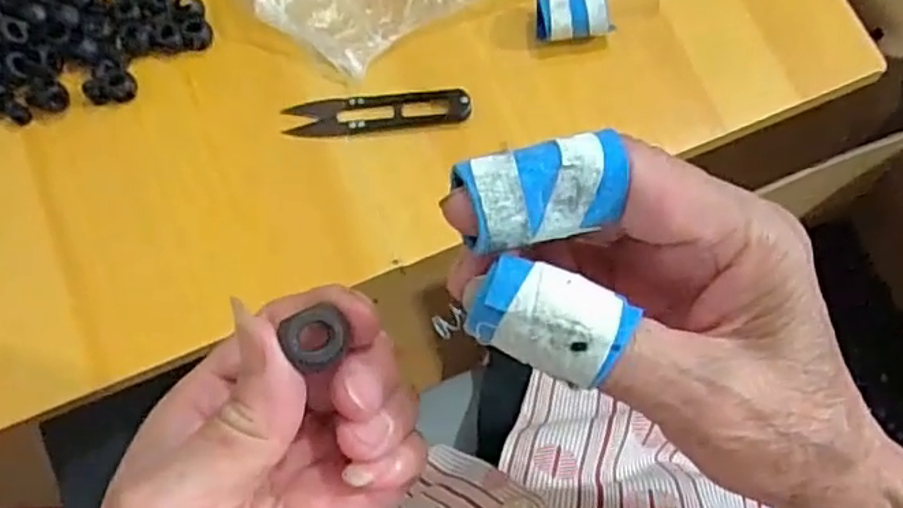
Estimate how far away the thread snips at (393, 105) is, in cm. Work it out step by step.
Edges: (287, 129), (472, 110)
Actual span ≈ 10.4 cm
Span in pixels = √((472 - 287)² + (129 - 110)²) = 186 px
Focal length ≈ 770 px
Distance = focal length × actual span / span in pixels = 770 × 10.4 / 186 = 43.1 cm
